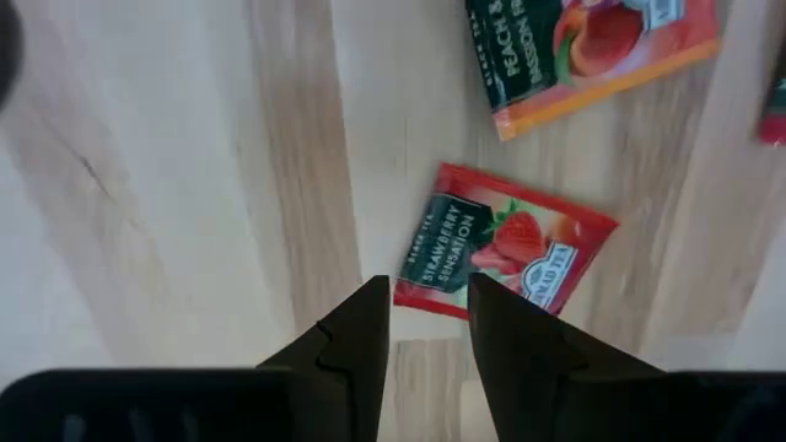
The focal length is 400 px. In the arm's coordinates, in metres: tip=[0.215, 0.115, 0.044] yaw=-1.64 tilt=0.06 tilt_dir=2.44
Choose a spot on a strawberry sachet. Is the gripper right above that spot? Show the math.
Strawberry sachet: pixel (504, 257)
Going straight down, the gripper lands at: (426, 221)
Gap right in the picture ≈ 0.033 m
Gap up in the picture ≈ -0.017 m
Picture right, in the arm's axes = (cos(yaw), sin(yaw)) = (cos(-1.64), sin(-1.64)) = (-0.069, -0.998)
Picture up, in the arm's axes = (-sin(yaw), cos(yaw)) = (0.998, -0.069)
Move = gap right × picture right + gap up × picture up = 0.033 × (-0.069, -0.998) + (-0.017) × (0.998, -0.069) = (-0.019, -0.032) m
New position = tip + move = (0.215, 0.115) + (-0.019, -0.032) = (0.196, 0.083) m
Distance to move = √((-0.019)² + (-0.032)²) = 0.037 m
Lined up (within 0.02 m)? 0.037 ≥ 0.02, so no
